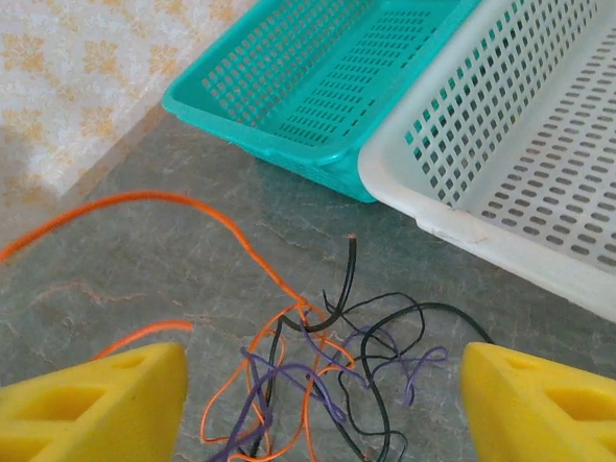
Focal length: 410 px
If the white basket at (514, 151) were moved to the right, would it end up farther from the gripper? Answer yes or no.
yes

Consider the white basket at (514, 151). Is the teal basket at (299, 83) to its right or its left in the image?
left

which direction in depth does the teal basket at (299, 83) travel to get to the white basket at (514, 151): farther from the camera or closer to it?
closer

